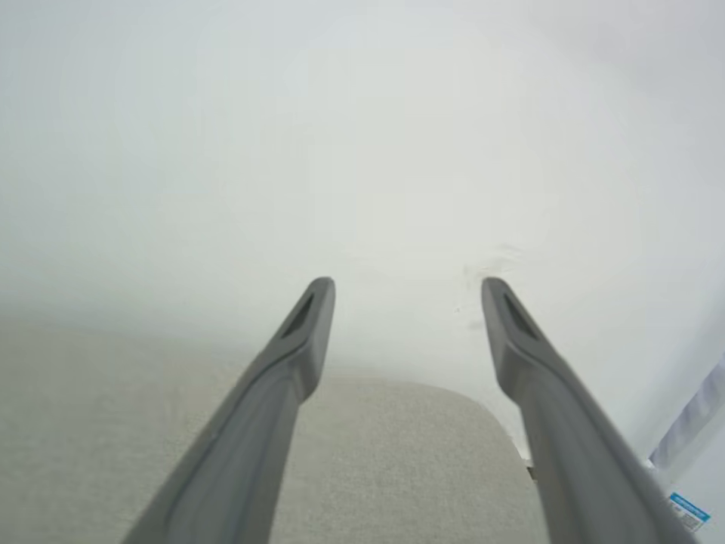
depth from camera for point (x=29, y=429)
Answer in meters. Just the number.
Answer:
0.314
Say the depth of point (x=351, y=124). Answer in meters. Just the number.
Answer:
0.475
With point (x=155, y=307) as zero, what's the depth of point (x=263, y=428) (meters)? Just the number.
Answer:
-0.522
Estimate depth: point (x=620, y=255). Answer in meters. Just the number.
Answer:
0.544
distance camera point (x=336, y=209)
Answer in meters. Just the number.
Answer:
0.524
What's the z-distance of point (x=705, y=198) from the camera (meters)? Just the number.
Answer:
0.501
